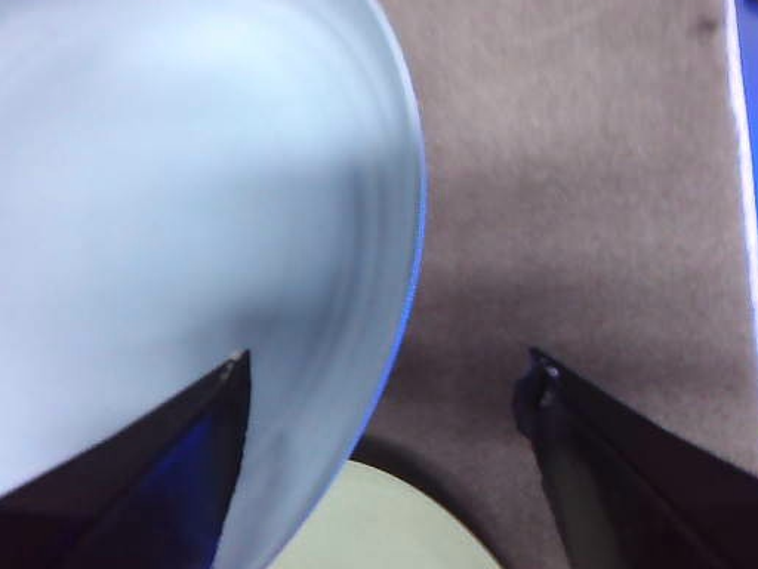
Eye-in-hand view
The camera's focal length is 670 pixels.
Input: Suppose the image is mirrored across its vertical midline. Is the blue plate at [125, 178] then right or left of centre?
Output: Right.
Input: Suppose two grippers wait at opposite side edges of the image. Which one, right or left, has the longer reach to the blue plate at [125, 178]?
Output: Right.
